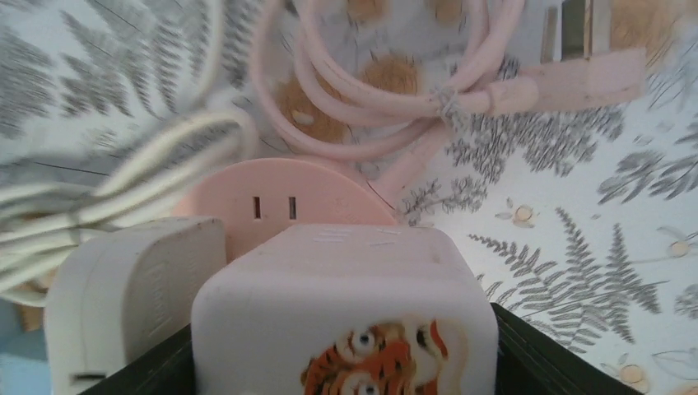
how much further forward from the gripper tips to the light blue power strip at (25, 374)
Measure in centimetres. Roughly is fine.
5 centimetres in the pointing direction.
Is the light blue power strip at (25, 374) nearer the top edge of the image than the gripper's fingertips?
No.
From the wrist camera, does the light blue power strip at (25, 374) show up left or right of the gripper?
That's left.
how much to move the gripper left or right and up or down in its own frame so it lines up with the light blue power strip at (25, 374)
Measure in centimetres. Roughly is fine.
You'd move 18 centimetres left and 9 centimetres down.
